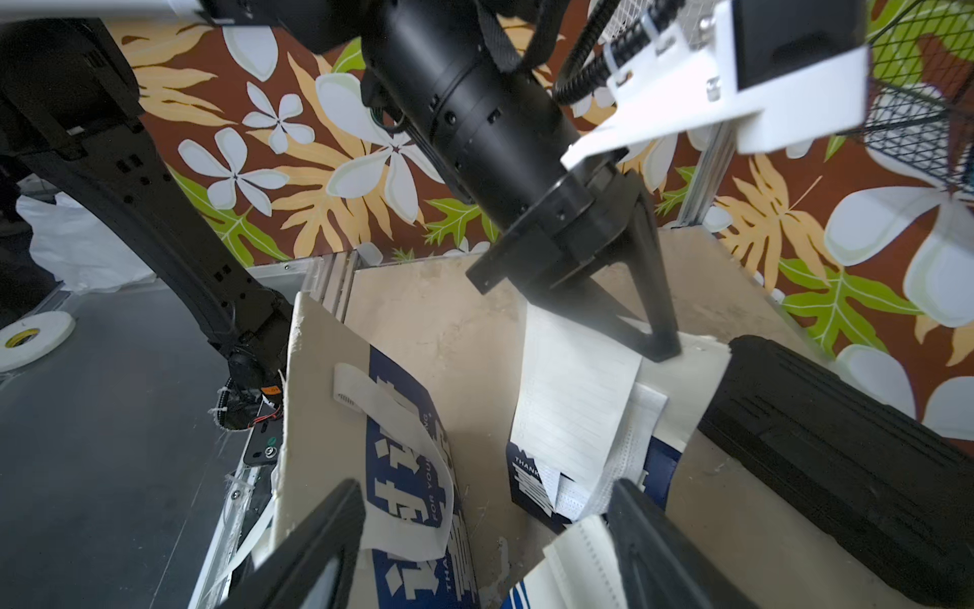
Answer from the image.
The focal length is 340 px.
Relative to the gripper, how far over to the left or right is the torn white paper scrap at (580, 369)?
Options: 5.8cm left | 5.8cm right
=> 5.8cm right
tcp to the torn white paper scrap at (580, 369) along the approach axis, how far
Options: 11.3cm | 25.9cm | 17.1cm
=> 11.3cm
